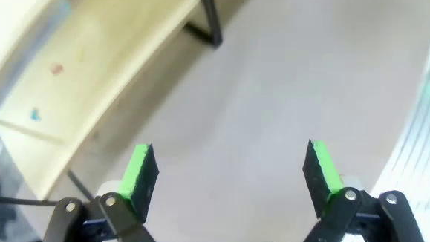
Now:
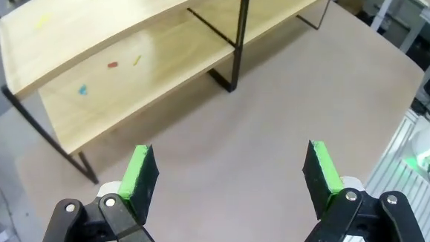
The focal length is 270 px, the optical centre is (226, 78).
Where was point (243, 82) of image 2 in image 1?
[230, 30]
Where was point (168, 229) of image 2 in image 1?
[182, 237]
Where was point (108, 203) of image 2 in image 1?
on the gripper
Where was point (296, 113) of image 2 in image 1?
[306, 55]
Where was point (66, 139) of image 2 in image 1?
[35, 181]
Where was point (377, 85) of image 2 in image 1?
out of view
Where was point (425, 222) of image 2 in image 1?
out of view
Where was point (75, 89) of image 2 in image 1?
[27, 116]
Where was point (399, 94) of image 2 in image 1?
[424, 5]
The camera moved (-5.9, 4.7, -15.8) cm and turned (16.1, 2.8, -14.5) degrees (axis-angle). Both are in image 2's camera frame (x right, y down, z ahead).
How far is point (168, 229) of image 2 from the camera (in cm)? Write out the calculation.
Same point in image 1: (182, 237)
Lens distortion: too large to triangulate
Estimated depth: about 47.7 cm
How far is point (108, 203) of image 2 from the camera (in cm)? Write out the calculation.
Same point in image 1: it moves with the camera, so can't triangulate
Estimated depth: about 9.1 cm
